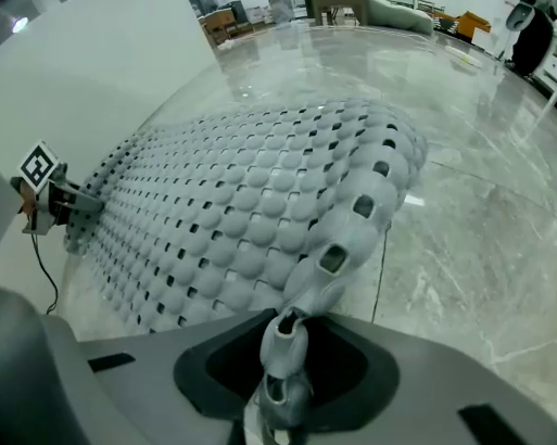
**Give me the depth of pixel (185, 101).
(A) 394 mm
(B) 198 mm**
A

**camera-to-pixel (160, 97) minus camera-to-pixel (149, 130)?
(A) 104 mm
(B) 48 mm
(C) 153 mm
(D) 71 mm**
A

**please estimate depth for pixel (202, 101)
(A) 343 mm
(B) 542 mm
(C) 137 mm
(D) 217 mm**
A

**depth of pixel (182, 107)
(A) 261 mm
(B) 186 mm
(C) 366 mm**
C

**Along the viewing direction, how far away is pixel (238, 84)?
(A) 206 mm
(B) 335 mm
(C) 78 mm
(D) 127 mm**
B

